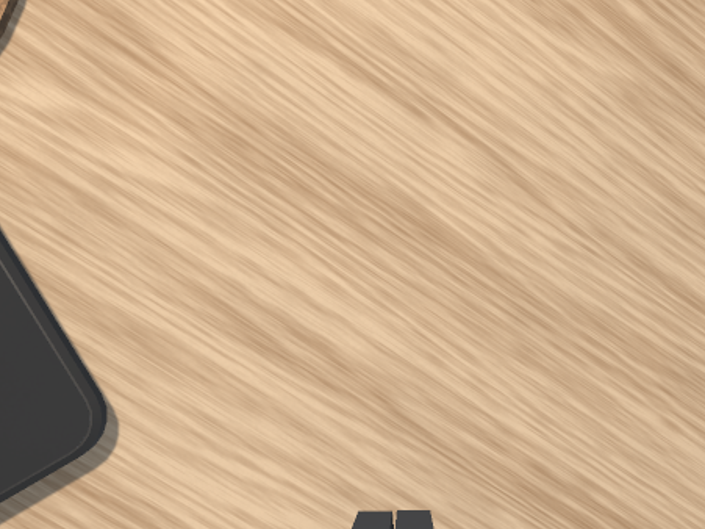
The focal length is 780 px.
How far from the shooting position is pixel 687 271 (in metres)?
0.194

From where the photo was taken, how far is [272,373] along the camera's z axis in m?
0.186

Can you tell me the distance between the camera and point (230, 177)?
189 mm

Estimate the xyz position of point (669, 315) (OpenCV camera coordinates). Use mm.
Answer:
(82, 13, 193)

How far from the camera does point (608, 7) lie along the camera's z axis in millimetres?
198

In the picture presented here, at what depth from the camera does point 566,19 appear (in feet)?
0.646

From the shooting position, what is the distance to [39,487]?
0.181m

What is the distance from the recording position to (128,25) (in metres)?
0.190

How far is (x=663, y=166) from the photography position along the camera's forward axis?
0.643ft

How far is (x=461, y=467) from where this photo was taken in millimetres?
187
